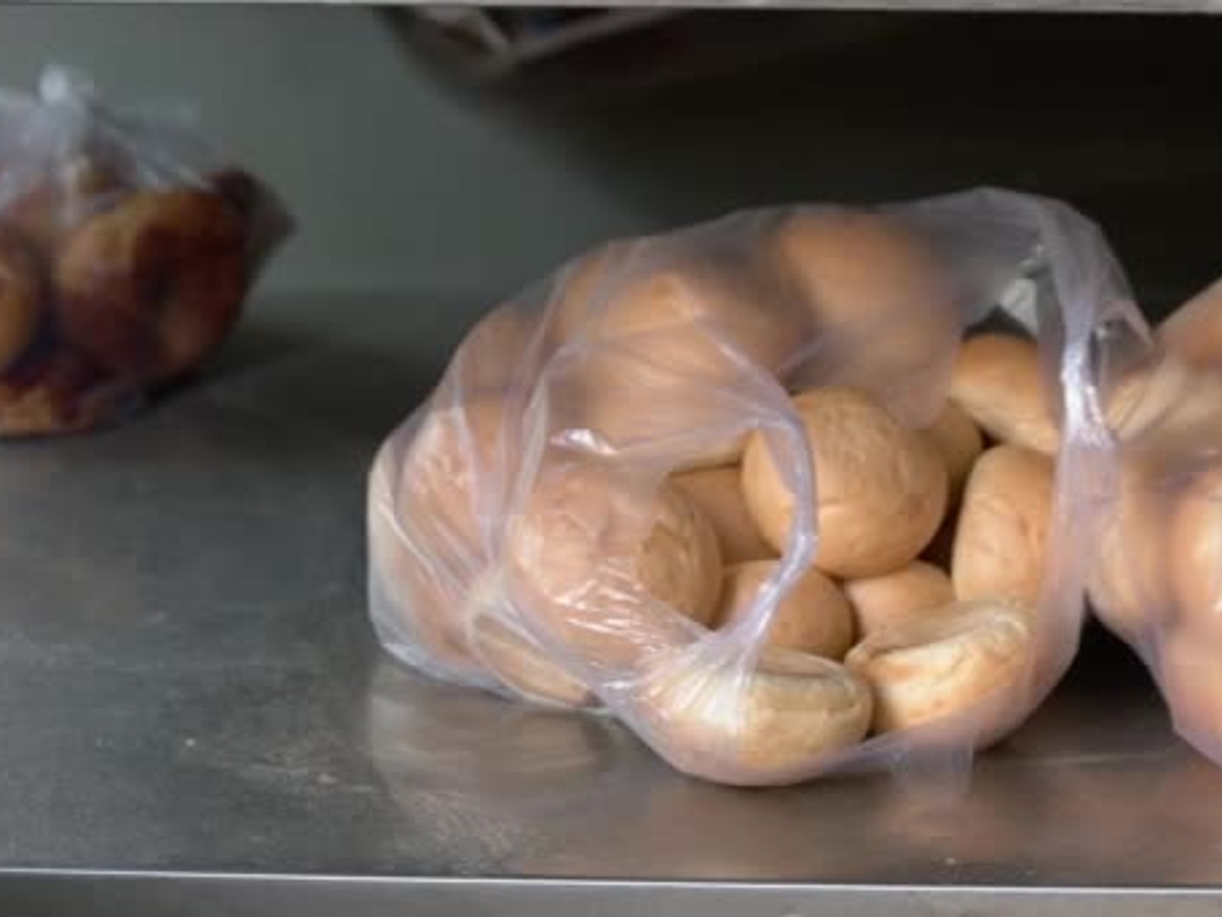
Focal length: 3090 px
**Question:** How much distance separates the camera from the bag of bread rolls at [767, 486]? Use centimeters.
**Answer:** Around 124 cm.

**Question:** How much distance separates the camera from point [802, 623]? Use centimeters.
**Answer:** Around 122 cm.

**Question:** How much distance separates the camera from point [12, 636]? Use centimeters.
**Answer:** Around 131 cm.

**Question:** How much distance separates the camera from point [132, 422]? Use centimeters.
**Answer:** Around 163 cm.

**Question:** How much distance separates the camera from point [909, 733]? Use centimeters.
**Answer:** Around 118 cm.

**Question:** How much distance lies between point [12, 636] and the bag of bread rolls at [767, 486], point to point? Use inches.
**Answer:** Somewhere around 13 in.

